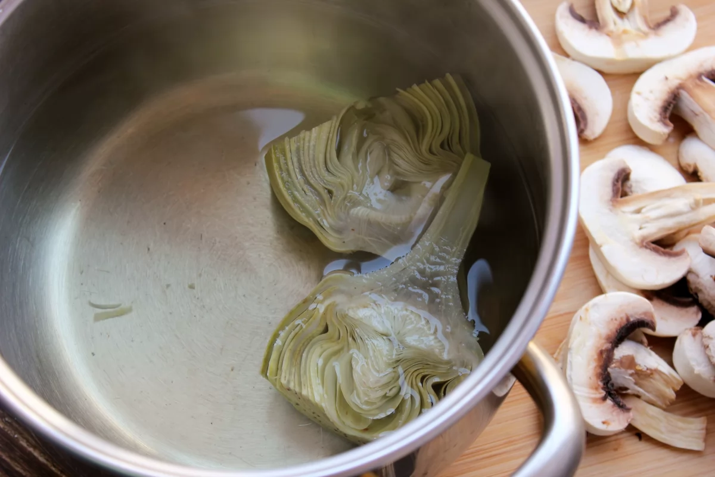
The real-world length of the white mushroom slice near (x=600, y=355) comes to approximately 4.8 centimeters.
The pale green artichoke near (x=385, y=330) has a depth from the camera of 26.7 centimeters.
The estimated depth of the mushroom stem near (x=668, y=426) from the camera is 26.0 centimeters.
